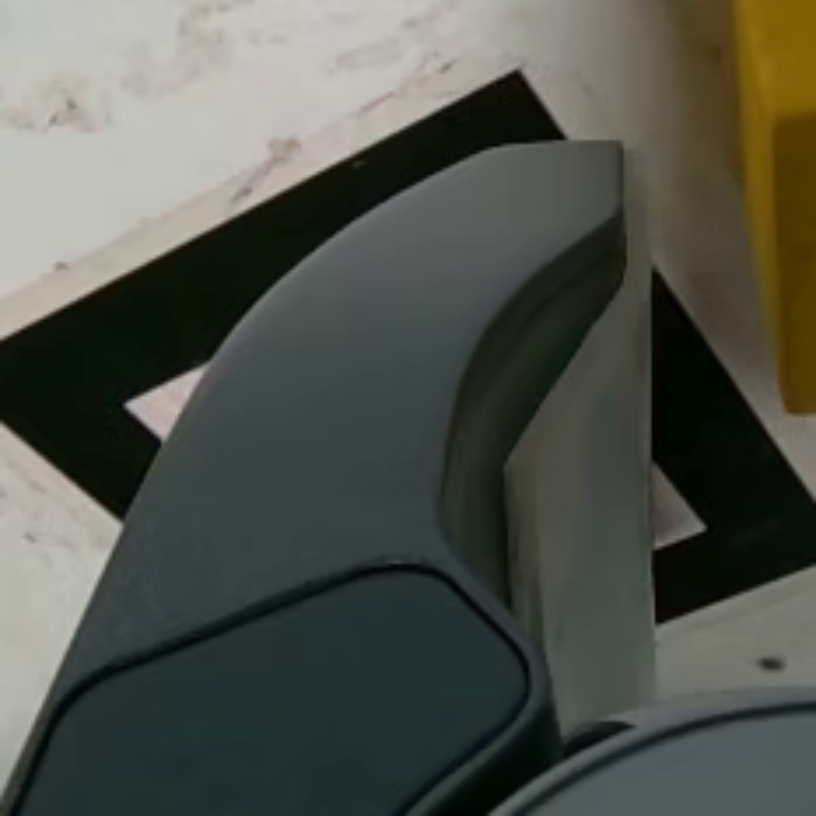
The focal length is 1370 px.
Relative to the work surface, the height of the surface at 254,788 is 0.110 m.
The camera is 0.146 m above the work surface.
